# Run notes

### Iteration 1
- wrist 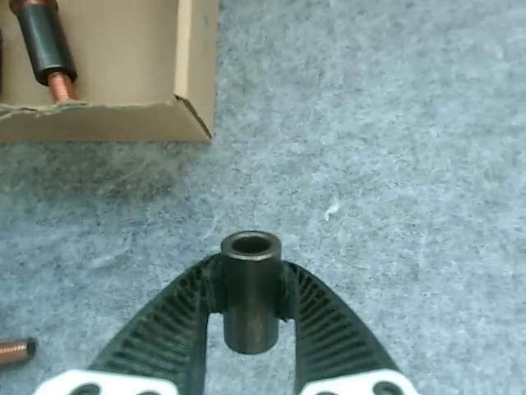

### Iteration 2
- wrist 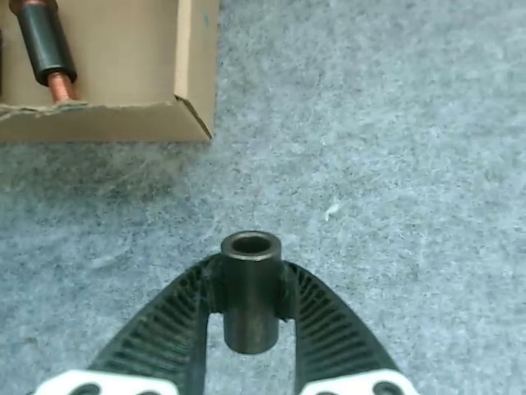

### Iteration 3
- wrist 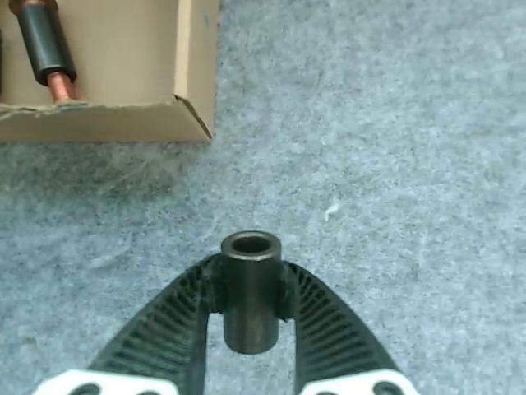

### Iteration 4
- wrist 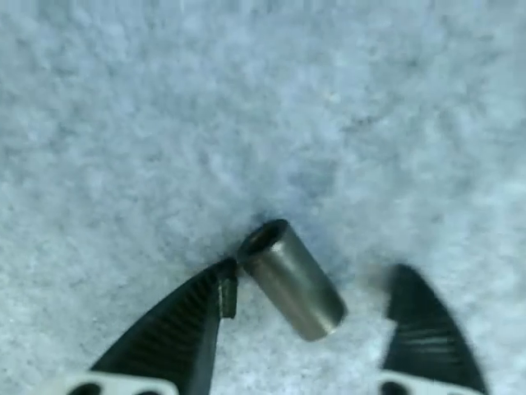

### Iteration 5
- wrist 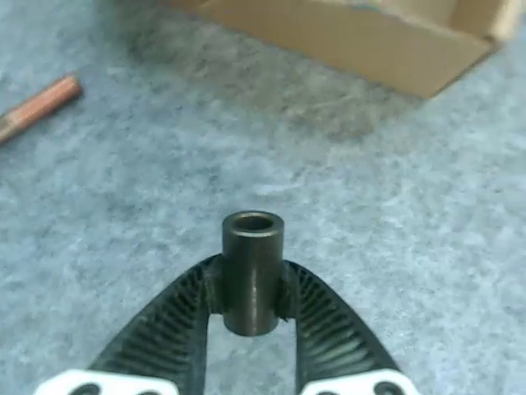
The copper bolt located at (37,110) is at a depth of 6.2 inches.
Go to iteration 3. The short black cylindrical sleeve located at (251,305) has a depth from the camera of 4.4 inches.
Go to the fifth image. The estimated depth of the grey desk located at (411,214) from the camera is 6.1 inches.
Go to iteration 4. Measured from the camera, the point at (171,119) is 3.8 inches away.
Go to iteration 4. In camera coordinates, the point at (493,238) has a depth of 4.2 inches.
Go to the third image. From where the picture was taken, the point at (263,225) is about 7.0 inches away.
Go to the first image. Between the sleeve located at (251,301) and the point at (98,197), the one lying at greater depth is the point at (98,197).
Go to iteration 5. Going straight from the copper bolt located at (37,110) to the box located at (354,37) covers 5.2 inches.
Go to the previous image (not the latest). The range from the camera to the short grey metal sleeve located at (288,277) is 4.0 inches.
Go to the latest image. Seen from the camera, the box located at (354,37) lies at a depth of 5.0 inches.
